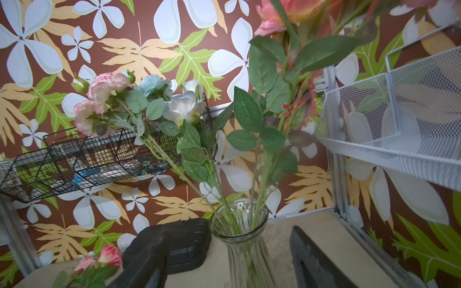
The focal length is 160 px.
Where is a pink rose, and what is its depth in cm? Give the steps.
Location: (108, 82)
Endpoints: (93, 100), (123, 74)
Size in the image = √((123 - 93)² + (100 - 74)²) = 40 px
Physical size ≈ 6.3 cm
Distance = focal length × physical size / size in the image = 160 × 6.3 / 40 = 25.2 cm
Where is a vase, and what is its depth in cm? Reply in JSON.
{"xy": [237, 229], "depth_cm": 25.7}
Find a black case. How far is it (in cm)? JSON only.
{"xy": [189, 233], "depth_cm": 48.8}
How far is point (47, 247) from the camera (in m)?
0.650
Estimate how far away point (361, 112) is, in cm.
39.2
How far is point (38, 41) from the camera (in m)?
0.499
